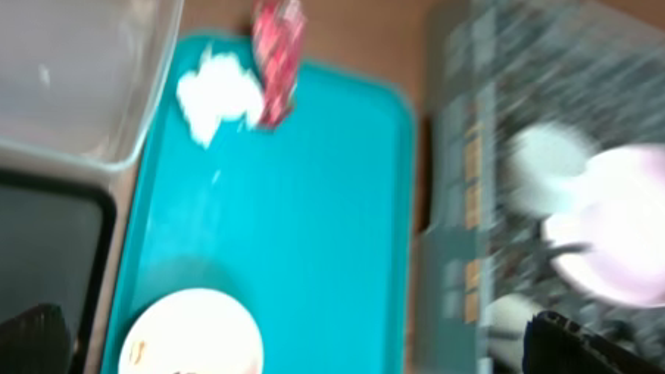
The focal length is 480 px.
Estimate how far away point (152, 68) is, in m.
0.447
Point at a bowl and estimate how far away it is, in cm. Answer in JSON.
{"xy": [661, 224], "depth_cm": 54.7}
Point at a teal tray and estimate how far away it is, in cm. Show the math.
Pixel: (272, 212)
Endpoints: (129, 227), (408, 241)
Apparent span = √((408 − 129)² + (241 − 227)²) = 279 px
Actual span ≈ 30.7 cm
Distance = focal length × actual span ÷ apparent span = 480 × 30.7 ÷ 279 = 52.8 cm
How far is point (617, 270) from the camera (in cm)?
55.6
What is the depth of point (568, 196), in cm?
53.4
